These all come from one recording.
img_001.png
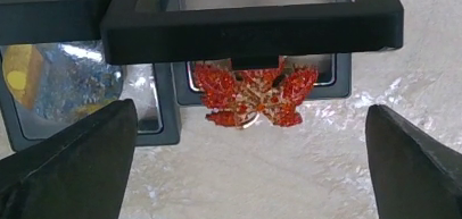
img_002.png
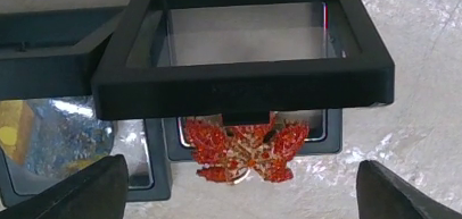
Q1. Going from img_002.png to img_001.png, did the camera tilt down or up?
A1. down

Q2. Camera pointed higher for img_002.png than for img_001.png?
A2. yes

